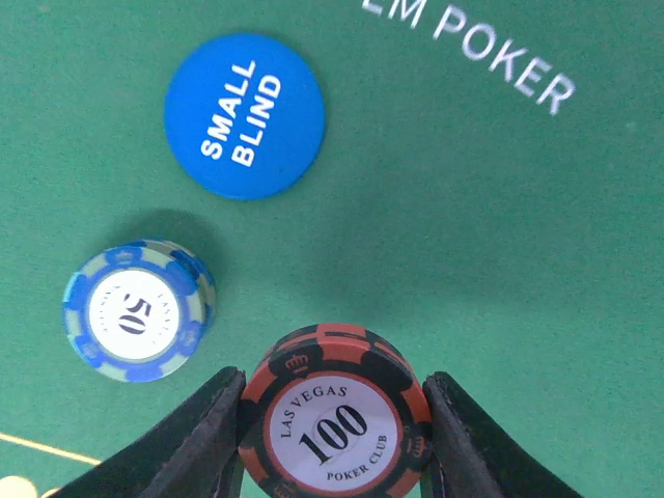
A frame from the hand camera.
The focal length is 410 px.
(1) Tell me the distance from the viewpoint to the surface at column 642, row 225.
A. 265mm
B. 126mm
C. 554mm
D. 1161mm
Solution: B
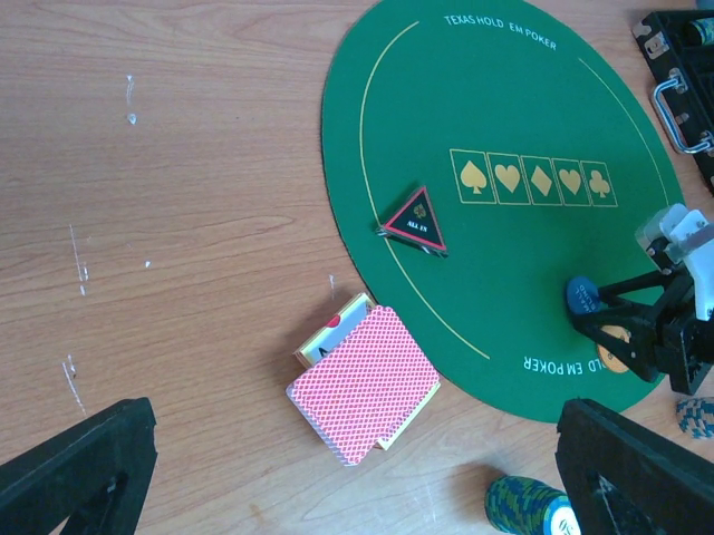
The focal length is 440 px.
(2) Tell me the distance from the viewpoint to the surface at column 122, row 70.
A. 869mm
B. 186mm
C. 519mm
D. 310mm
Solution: D
